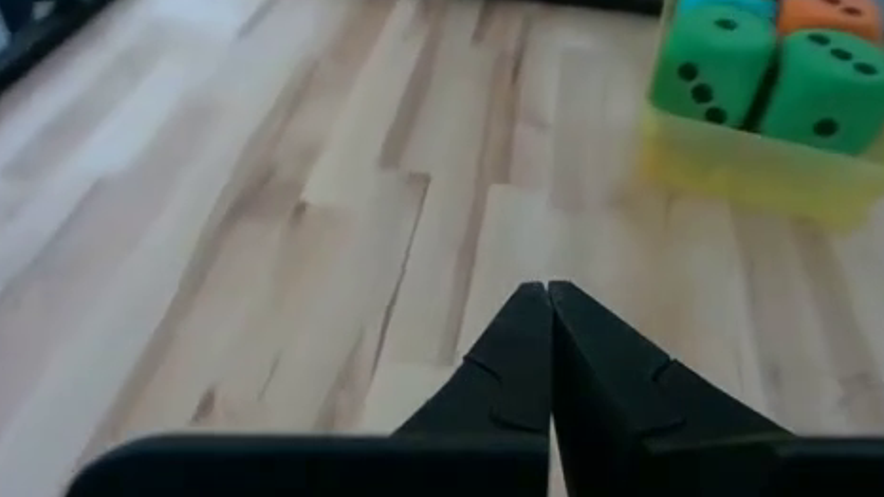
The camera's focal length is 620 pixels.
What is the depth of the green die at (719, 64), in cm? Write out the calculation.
Actual size: about 8.0 cm
Endpoints: (660, 50), (763, 76)
Size in pixels = sqrt((763 - 660)^2 + (76 - 50)^2) = 106 px
Distance = focal length * actual size / size in pixels = 620 * 8.0 / 106 = 46.8 cm
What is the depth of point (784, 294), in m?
0.401
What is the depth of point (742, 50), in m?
0.460
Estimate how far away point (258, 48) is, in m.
0.565
